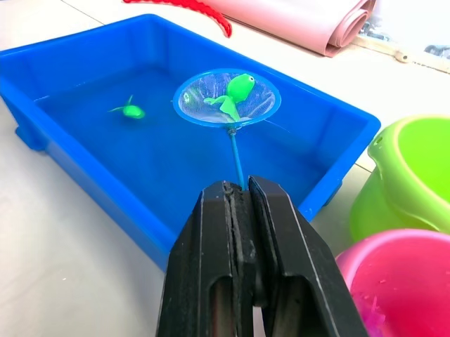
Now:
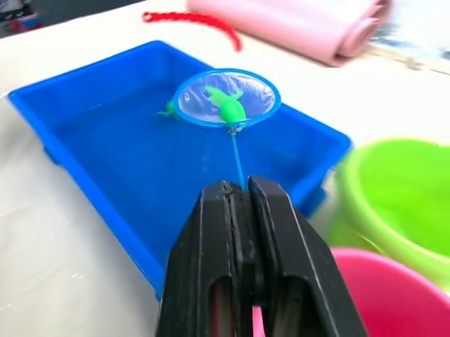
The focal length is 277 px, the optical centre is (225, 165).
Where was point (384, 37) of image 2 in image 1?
[371, 30]
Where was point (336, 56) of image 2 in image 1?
[327, 46]
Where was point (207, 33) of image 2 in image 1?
[194, 17]
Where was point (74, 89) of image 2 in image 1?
[56, 62]
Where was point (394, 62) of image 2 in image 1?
[382, 55]
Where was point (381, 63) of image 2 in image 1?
[370, 55]
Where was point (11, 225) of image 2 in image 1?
out of view
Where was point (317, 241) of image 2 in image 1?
on the gripper
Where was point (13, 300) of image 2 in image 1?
out of view
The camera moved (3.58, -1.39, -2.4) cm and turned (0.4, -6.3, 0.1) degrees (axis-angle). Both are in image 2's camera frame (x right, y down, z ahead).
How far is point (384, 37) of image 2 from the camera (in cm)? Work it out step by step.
In image 1: (371, 30)
Lens distortion: small
Corrected for the turn = (371, 30) rotated by (-0.4, 6.3, -0.1) degrees = (412, 23)
Shift in x = 412 - 384 = 28 px
Pixels from centre = 412 - 225 = 187 px
Depth = (focal length × move right - pixels from centre × move ahead) / shift = (277 × 3.58 - 187 × (-2.4)) / 28 = (991.66 - (-448.8)) / 28 = 1440.46 / 28 = 51.4 cm
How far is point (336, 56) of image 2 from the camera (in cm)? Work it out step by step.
In image 1: (327, 46)
Lens distortion: small
Corrected for the turn = (327, 46) rotated by (-0.4, 6.3, -0.1) degrees = (363, 42)
Shift in x = 363 - 336 = 27 px
Pixels from centre = 363 - 225 = 138 px
Depth = (focal length × move right - pixels from centre × move ahead) / shift = (277 × 3.58 - 138 × (-2.4)) / 27 = (991.66 - (-331.2)) / 27 = 1322.86 / 27 = 49.0 cm
